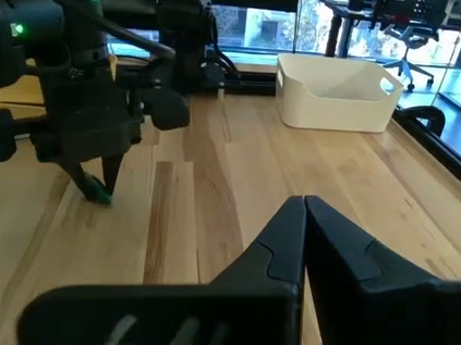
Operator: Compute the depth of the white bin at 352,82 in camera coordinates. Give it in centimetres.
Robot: 66.4
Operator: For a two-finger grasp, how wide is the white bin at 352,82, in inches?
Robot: 7.6
